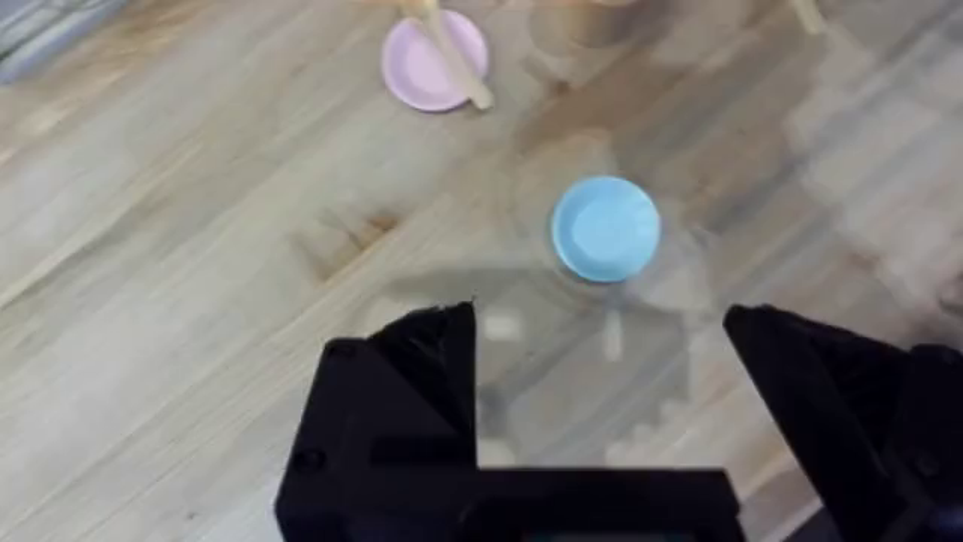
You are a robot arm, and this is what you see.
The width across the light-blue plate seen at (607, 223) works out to 0.080 m.
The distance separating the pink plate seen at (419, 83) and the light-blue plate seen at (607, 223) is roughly 0.179 m.
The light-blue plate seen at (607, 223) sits 0.411 m from the camera.
